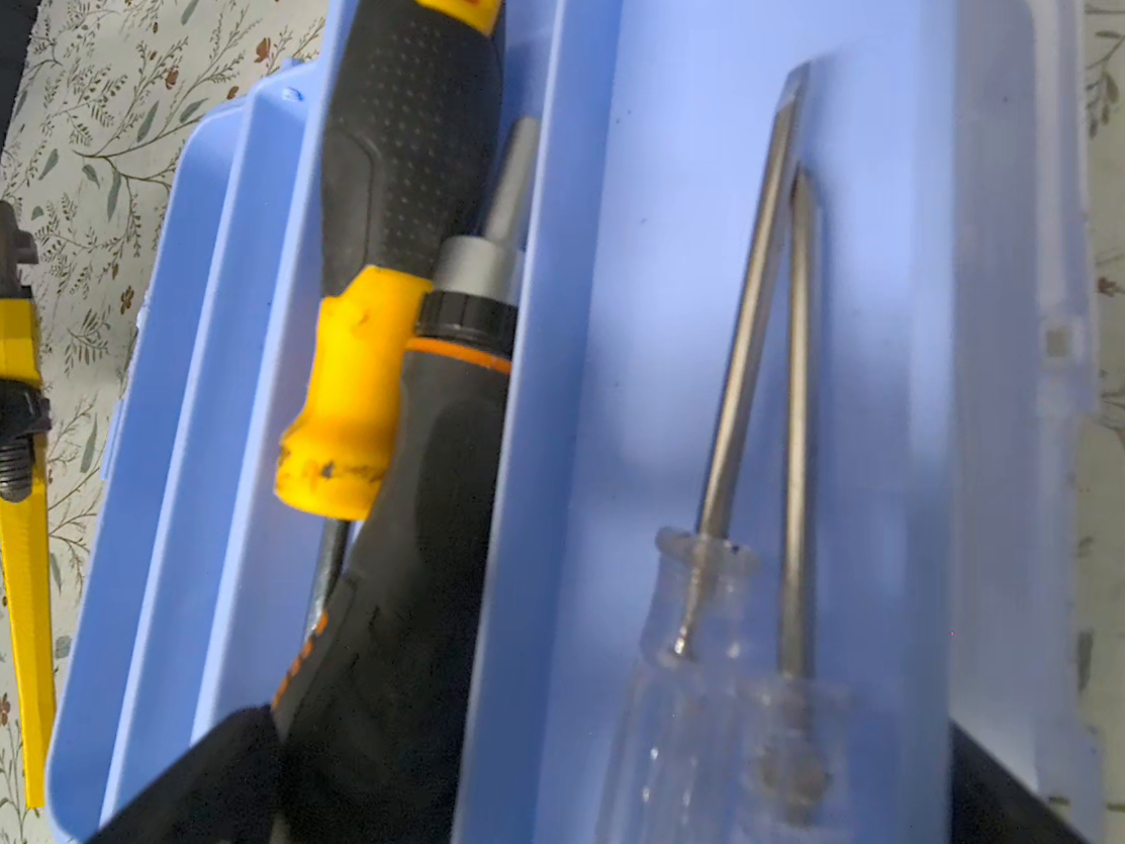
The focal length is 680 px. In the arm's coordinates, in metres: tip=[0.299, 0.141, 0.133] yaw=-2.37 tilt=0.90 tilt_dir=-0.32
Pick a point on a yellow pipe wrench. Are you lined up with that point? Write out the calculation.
Yellow pipe wrench: pixel (1, 307)
Going straight down, the gripper lands at: (798, 662)
Gap right in the picture ≈ -0.288 m
Gap up in the picture ≈ 0.127 m
Picture right, in the arm's axes = (cos(yaw), sin(yaw)) = (cos(-2.37), sin(-2.37)) = (-0.717, -0.697)
Picture up, in the arm's axes = (-sin(yaw), cos(yaw)) = (0.697, -0.717)
Move = gap right · picture right + gap up · picture up = -0.288 · (-0.717, -0.697) + 0.127 · (0.697, -0.717) = (0.295, 0.110) m
New position = tip + move = (0.299, 0.141) + (0.295, 0.110) = (0.594, 0.251) m
Length of the move = √(0.295² + 0.110²) = 0.315 m
Lined up (within 0.02 m)? 0.315 ≥ 0.02, so no
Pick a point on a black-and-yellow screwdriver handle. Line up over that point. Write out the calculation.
Black-and-yellow screwdriver handle: pixel (418, 76)
Going straight down, the gripper lands at: (798, 662)
Gap right in the picture ≈ -0.028 m
Gap up in the picture ≈ 0.109 m
Picture right, in the arm's axes = (cos(yaw), sin(yaw)) = (cos(-2.37), sin(-2.37)) = (-0.717, -0.697)
Picture up, in the arm's axes = (-sin(yaw), cos(yaw)) = (0.697, -0.717)
Move = gap right · picture right + gap up · picture up = -0.028 · (-0.717, -0.697) + 0.109 · (0.697, -0.717) = (0.096, -0.059) m
New position = tip + move = (0.299, 0.141) + (0.096, -0.059) = (0.395, 0.082) m
Length of the move = √(0.096² + (-0.059)²) = 0.113 m
Lined up before the move (within 0.02 m)? 0.113 ≥ 0.02, so no
